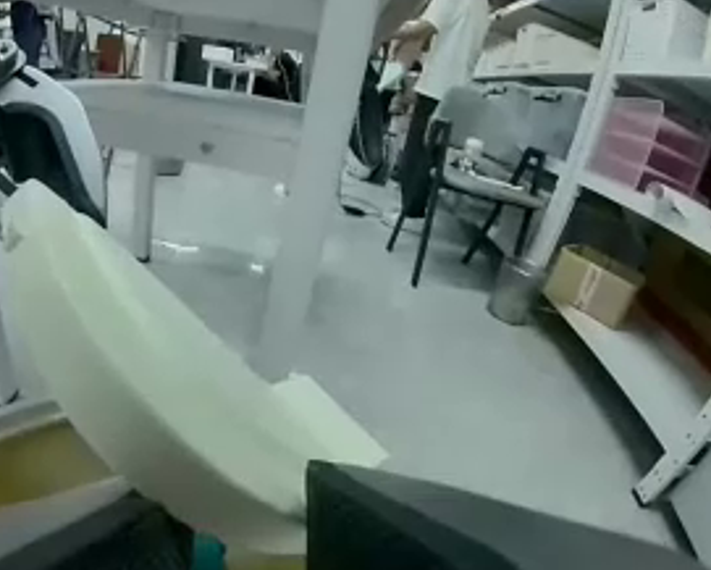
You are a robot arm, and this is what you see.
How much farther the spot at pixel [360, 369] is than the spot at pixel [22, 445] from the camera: 84 centimetres.
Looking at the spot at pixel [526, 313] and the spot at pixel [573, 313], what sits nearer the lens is the spot at pixel [573, 313].
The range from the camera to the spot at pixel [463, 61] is 185 centimetres.
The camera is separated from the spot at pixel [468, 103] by 169 centimetres.
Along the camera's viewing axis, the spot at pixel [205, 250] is 136 centimetres out.
